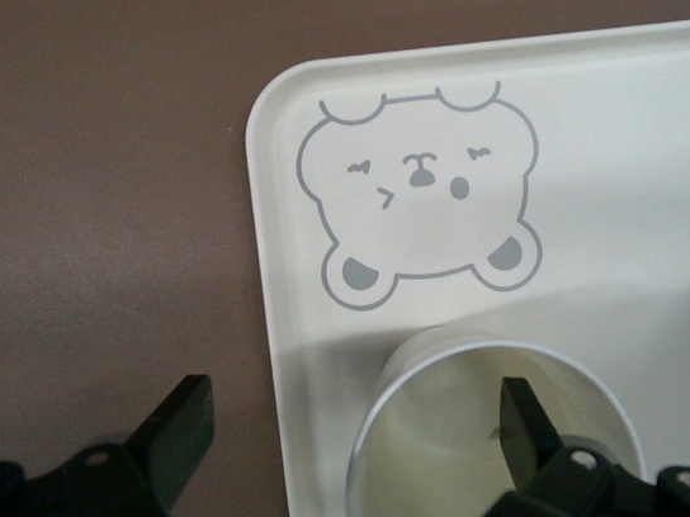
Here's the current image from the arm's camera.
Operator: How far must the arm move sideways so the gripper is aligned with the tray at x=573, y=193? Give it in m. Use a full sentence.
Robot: The off-center distance of the tray at x=573, y=193 from the gripper centerline is 0.091 m to the right.
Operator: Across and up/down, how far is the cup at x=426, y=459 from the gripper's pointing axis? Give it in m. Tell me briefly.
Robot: Shift 0.027 m to the right and 0.039 m down.
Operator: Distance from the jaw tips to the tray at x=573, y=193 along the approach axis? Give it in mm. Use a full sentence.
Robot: Depth-wise, along the approach, the tray at x=573, y=193 lies in front of the fingers by 55 mm.
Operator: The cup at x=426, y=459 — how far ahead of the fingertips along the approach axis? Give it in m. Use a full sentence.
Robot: The remaining forward travel before the fingers are even with the cup at x=426, y=459 is 0.033 m.
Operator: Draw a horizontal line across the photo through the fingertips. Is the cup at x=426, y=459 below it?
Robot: Yes.
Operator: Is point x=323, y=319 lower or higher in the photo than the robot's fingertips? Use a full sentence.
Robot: In the photo, point x=323, y=319 appears higher than the robot's fingertips.
